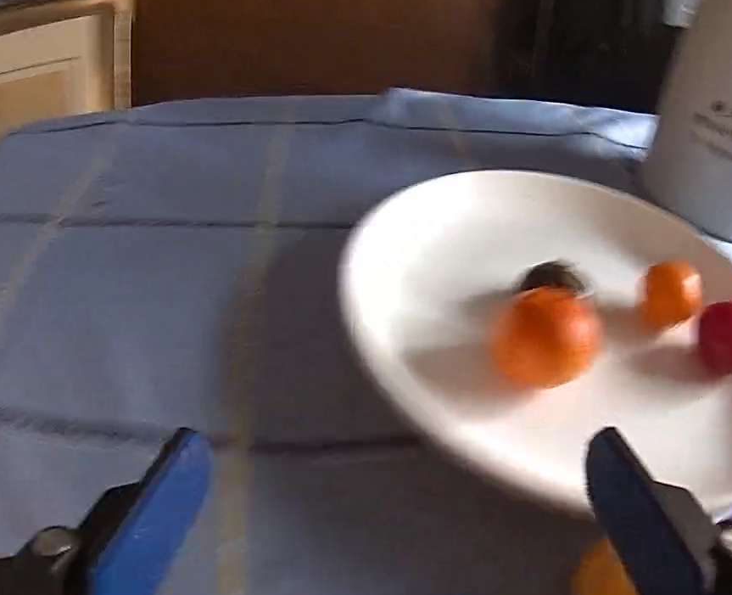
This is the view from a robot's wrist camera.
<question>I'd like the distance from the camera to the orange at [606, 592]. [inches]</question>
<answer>5.1</answer>
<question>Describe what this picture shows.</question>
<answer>A gripper is held over a table with a blue-grey striped cloth, near a white plate holding several small, round, fruit-like objects.</answer>
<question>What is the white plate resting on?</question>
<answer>A blue-grey tablecloth</answer>
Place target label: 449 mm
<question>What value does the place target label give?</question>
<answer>449 mm</answer>
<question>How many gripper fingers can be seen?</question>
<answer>Two</answer>
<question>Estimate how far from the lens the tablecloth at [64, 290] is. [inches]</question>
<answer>10.5</answer>
